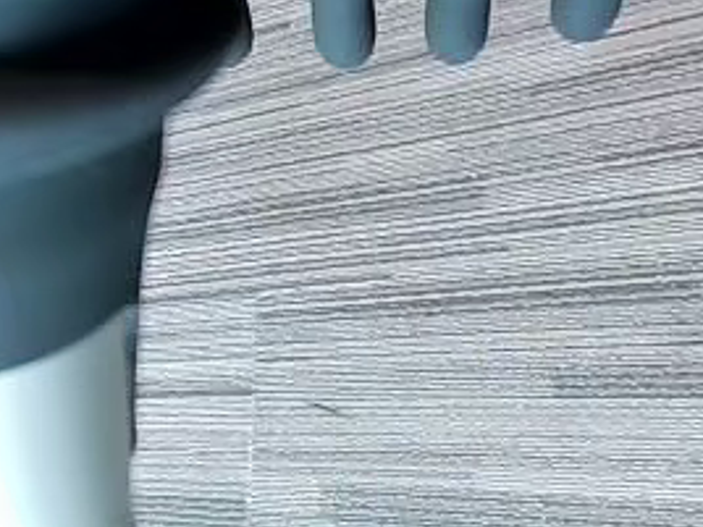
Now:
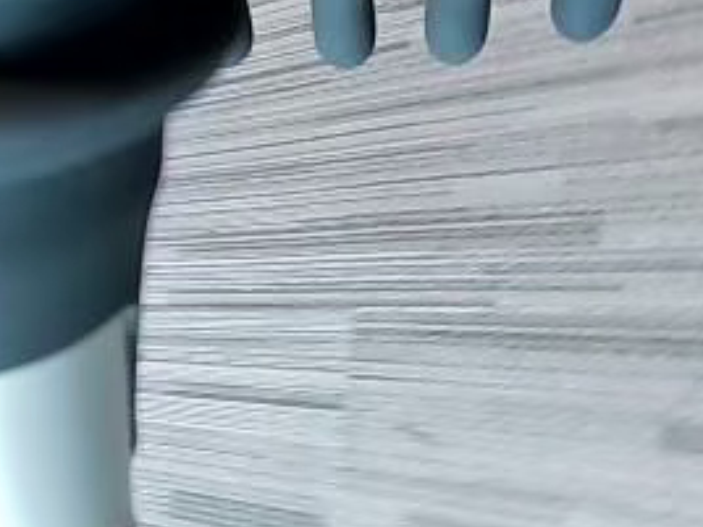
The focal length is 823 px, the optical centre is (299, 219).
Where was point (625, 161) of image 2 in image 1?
[502, 125]
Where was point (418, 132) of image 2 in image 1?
[307, 112]
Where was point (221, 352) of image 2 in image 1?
hidden
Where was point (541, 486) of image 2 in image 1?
[448, 444]
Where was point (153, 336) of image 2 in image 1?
hidden
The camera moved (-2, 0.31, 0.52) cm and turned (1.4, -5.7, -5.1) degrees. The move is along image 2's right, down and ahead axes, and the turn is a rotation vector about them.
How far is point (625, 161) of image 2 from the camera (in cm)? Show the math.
Same point in image 1: (502, 125)
Lens distortion: small
Corrected for the turn = (502, 125) rotated by (-1.4, 5.7, 5.1) degrees = (598, 165)
Parallax in x = 598 - 625 = -27 px
Pixels from centre = 598 - 299 = 299 px
Depth = (focal length × move right - pixels from centre × move ahead) / parallax = (823 × (-2) - 299 × 0.52) / (-27) = (-1646 - 155.48) / (-27) = -1801.48 / (-27) = 66.7 cm
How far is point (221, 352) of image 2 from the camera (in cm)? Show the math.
Same point in image 1: hidden, so can't triangulate
Depth by eye ≈ 87.7 cm
